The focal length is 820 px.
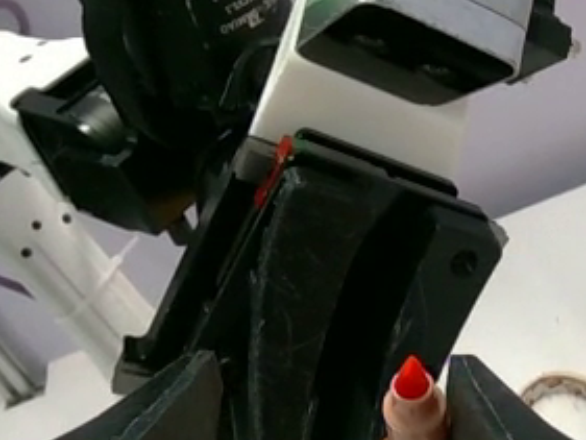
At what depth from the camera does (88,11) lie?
269 mm

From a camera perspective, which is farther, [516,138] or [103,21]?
[516,138]

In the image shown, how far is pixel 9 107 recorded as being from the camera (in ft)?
1.22

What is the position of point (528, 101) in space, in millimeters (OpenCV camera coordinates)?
(249, -125, 853)

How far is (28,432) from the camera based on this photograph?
871 millimetres

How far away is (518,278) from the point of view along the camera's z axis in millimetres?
779

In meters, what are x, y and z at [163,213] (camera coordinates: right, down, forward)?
(-0.050, -0.002, 0.326)

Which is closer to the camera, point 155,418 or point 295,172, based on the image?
point 155,418

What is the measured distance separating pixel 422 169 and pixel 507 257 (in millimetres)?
620

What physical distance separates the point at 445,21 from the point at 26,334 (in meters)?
0.84

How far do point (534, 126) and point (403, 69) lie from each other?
717 mm

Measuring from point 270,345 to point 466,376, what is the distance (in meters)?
0.07

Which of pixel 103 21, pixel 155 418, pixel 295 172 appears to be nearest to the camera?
pixel 155 418

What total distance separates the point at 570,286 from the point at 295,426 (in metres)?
0.61

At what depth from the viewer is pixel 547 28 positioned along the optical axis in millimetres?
190

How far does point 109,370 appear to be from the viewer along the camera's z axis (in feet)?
1.92

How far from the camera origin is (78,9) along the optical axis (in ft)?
2.44

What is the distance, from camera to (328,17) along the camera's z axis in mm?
180

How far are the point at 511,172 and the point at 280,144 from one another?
72.6 centimetres

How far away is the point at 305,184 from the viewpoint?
19.1cm

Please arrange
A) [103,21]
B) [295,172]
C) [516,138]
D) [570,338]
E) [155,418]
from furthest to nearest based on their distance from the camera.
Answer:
[516,138] > [570,338] > [103,21] > [295,172] > [155,418]

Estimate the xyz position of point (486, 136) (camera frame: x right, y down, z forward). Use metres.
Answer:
(0.209, -0.089, 0.869)
